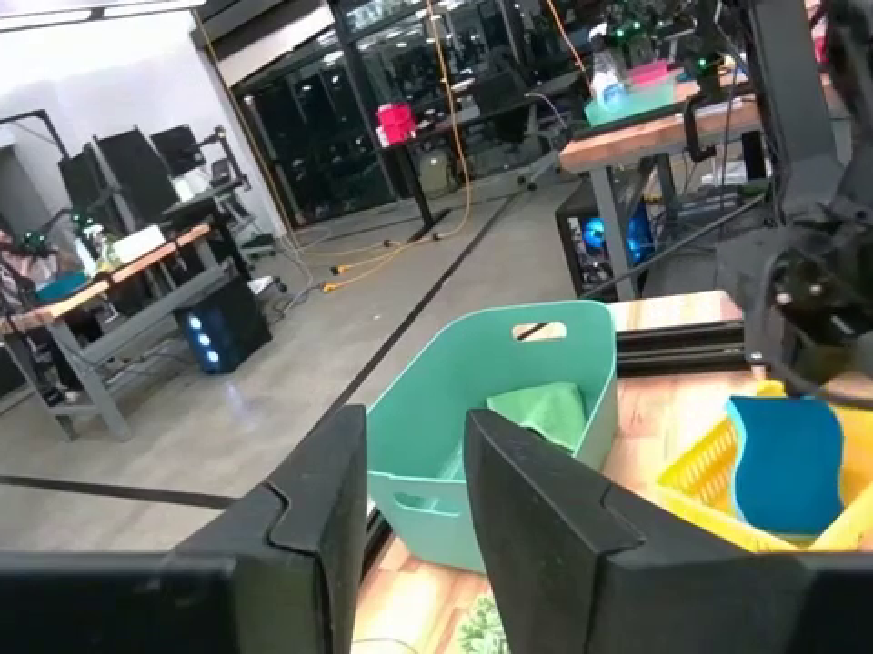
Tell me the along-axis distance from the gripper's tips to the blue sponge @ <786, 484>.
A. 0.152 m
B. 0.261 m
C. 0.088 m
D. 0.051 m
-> B
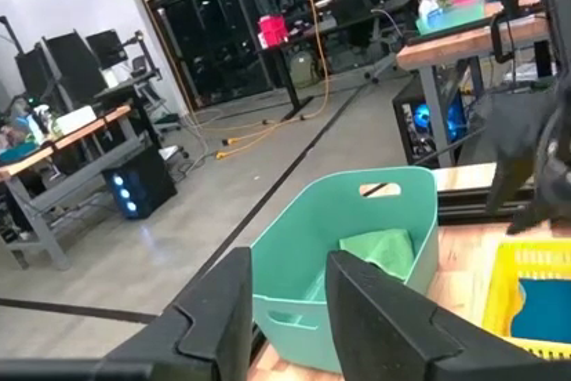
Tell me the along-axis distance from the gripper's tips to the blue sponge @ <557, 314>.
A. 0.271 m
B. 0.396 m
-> A
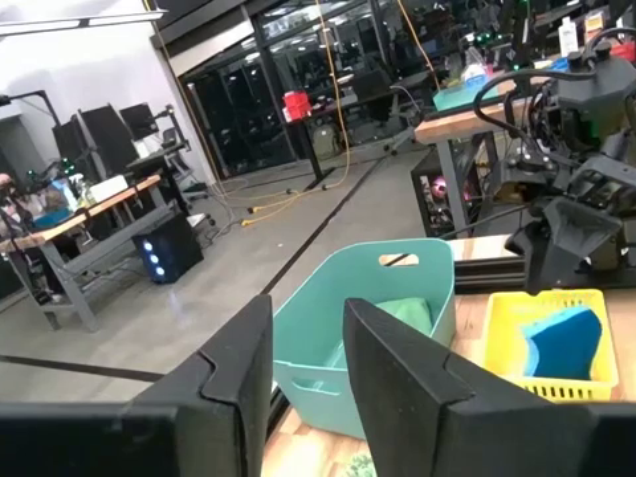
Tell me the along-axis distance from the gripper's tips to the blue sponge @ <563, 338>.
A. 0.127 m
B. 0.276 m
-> B
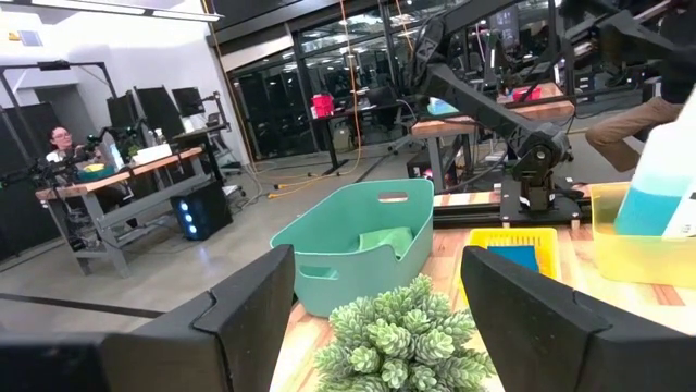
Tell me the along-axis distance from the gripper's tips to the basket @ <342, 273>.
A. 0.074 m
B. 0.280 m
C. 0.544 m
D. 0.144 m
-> B
